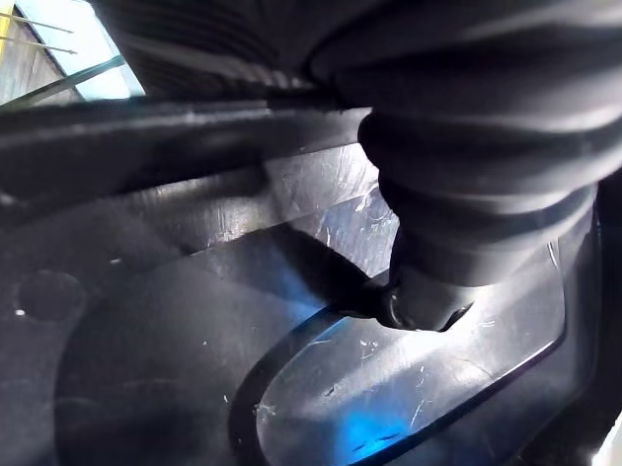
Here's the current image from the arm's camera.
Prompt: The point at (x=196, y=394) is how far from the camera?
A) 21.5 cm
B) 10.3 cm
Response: B) 10.3 cm

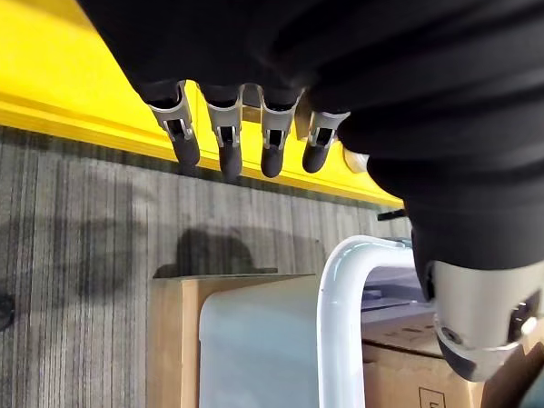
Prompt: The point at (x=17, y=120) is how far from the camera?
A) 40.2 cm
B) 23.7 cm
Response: A) 40.2 cm

